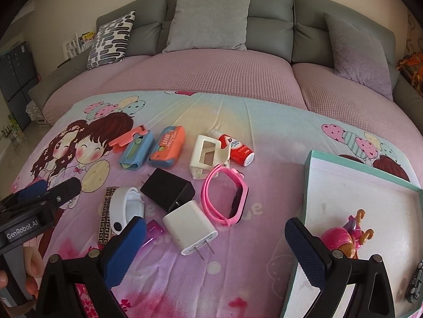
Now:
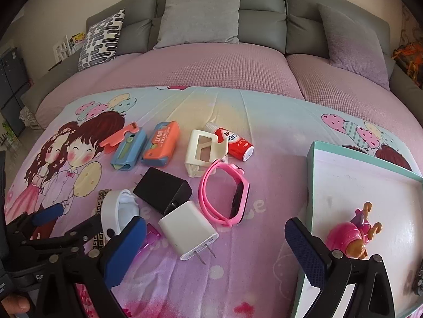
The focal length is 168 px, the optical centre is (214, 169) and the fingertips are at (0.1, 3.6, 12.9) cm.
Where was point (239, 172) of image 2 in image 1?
[240, 176]
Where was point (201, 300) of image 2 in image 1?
[198, 293]
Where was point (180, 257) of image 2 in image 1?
[180, 252]
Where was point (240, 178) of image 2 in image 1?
[240, 182]
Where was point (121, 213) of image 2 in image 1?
[128, 209]
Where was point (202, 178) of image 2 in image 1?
[205, 180]
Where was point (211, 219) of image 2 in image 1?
[211, 218]
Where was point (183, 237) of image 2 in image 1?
[184, 233]
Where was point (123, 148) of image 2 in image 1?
[132, 149]
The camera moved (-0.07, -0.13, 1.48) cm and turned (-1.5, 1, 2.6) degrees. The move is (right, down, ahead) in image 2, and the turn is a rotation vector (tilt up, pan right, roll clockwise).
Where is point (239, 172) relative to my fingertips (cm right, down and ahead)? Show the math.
Match in image 1: (240, 176)
Lens distortion: small
With the camera's turn undone = (240, 176) rotated by (1.5, -1, -2.6) degrees = (237, 170)
Shift in x = 237 - 239 = -2 px, too small to triangulate
Estimated depth ≈ 17.0 cm
Right of the camera = (x - centre x) · depth / focal length = (239 - 214) · 17.0 / 168 = 2.5 cm
Down from the camera = (y - centre y) · depth / focal length = (172 - 169) · 17.0 / 168 = 0.3 cm
Offset = (right, down, depth) - fingertips = (2.5, 0.3, 17.0) - (0.1, 3.6, 12.9) = (2.4, -3.3, 4.1) cm
If I closed now, would that point be between the fingertips? no
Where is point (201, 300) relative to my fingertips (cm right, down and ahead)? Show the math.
Match in image 1: (198, 293)
Lens distortion: too large to triangulate
Estimated depth ≈ 11.8 cm
Right of the camera ≈ -1.2 cm
Down from the camera ≈ 11.9 cm
Offset = (right, down, depth) - fingertips = (-1.2, 11.9, 11.8) - (0.1, 3.6, 12.9) = (-1.3, 8.3, -1.1) cm
If I closed now, would that point be between the fingertips? no
